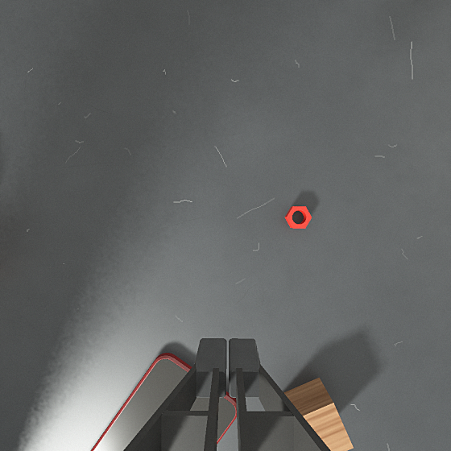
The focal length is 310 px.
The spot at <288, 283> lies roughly 0.125 m from the fingertips.
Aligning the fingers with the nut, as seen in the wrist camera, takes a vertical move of 0.056 m up.
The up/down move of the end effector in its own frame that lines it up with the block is 0.078 m down.
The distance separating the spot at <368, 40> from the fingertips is 0.243 m.
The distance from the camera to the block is 0.207 m.
